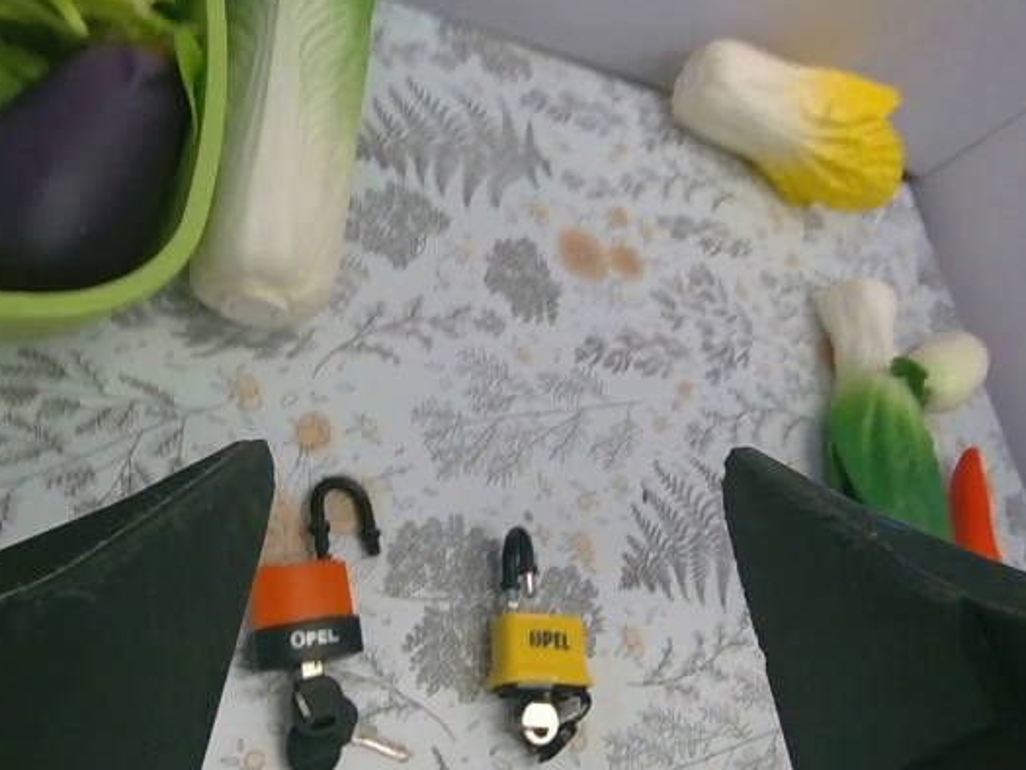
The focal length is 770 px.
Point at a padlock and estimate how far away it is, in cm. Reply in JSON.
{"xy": [307, 622], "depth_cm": 31.8}
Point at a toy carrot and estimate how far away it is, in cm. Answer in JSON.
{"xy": [968, 491], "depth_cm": 62.6}
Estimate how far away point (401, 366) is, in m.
0.42
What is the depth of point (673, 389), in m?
0.52
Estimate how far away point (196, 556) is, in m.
0.12
